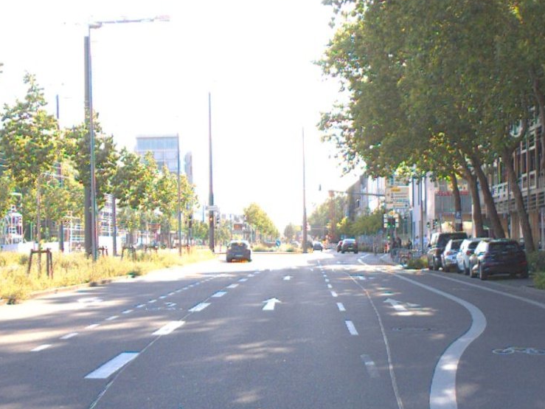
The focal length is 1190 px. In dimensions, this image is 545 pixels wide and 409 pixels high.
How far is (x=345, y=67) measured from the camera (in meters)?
70.4

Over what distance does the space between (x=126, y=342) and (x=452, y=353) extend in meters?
5.03

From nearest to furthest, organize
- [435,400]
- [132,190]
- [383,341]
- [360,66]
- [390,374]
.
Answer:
[435,400] → [390,374] → [383,341] → [132,190] → [360,66]

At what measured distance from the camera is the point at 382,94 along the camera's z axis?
5975 centimetres

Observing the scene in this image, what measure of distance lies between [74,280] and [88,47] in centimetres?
1828

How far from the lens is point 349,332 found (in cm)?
2007

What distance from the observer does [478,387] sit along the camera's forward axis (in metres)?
12.6

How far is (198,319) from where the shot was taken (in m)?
23.3

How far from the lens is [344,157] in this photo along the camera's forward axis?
78513 mm

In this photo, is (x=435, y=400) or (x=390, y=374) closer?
(x=435, y=400)

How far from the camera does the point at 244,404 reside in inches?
443

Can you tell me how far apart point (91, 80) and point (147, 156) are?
77.7 feet

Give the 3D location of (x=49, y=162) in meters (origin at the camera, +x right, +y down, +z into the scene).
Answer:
(-6.57, -1.18, 35.23)

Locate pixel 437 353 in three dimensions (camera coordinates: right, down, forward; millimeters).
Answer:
(2277, 1958, 16305)

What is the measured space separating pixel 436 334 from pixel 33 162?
18.8 meters

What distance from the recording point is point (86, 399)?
11900mm

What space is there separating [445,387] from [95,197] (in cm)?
3527

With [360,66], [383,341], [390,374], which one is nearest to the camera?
[390,374]

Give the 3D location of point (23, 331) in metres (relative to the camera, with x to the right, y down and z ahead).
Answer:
(-4.23, 2.06, 20.30)

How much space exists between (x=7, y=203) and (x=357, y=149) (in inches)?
944

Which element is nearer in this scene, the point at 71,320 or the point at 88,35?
the point at 71,320

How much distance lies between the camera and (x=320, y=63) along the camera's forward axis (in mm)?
69064

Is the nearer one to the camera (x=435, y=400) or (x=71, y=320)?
(x=435, y=400)
